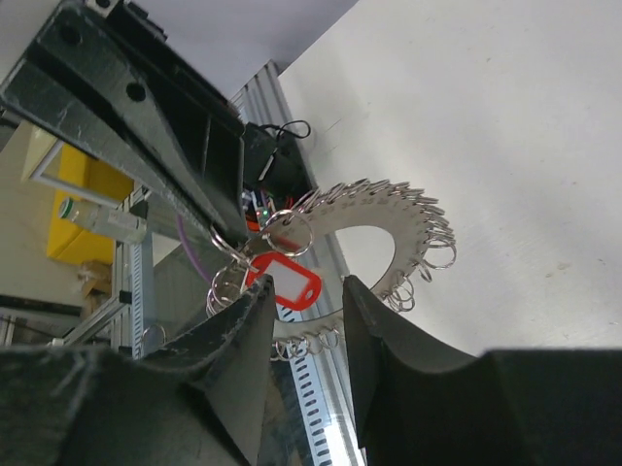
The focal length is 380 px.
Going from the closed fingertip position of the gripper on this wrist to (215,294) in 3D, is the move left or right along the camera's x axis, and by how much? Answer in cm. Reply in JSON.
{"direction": "left", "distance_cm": 4.4}

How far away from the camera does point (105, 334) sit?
0.830 meters

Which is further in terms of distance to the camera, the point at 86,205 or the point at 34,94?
the point at 86,205

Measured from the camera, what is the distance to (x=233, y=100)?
2.628 ft

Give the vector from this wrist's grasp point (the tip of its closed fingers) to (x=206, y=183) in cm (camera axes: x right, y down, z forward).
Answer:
(-4.7, -4.2, 2.2)

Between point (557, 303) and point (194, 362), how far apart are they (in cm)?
36.4

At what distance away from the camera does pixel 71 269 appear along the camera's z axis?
96.74 inches

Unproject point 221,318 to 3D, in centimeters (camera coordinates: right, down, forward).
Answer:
(-2.3, 2.1, 9.6)

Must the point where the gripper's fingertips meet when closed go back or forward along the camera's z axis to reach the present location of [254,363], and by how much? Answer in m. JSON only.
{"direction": "back", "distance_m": 0.055}

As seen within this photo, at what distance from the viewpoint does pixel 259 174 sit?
0.518 metres

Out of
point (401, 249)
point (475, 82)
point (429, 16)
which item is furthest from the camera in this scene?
point (429, 16)

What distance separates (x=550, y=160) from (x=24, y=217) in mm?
2876

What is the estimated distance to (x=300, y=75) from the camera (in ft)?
2.234

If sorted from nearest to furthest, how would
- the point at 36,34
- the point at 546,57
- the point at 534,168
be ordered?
the point at 36,34 → the point at 534,168 → the point at 546,57

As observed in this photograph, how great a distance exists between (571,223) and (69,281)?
2772mm

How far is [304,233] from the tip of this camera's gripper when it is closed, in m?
0.031

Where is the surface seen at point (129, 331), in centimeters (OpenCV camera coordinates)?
(-37.0, 19.4, 76.1)

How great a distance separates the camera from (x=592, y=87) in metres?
0.373

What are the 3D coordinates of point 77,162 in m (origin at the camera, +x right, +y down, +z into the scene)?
(-1.556, -0.484, 2.477)

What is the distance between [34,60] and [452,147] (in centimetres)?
40.7

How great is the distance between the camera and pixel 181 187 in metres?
0.171

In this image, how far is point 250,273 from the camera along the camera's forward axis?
0.169 metres

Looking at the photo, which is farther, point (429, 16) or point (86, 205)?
point (86, 205)

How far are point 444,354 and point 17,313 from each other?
107.28 inches

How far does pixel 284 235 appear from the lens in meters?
0.171

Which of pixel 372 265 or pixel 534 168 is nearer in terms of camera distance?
pixel 534 168

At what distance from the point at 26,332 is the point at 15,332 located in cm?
5.8
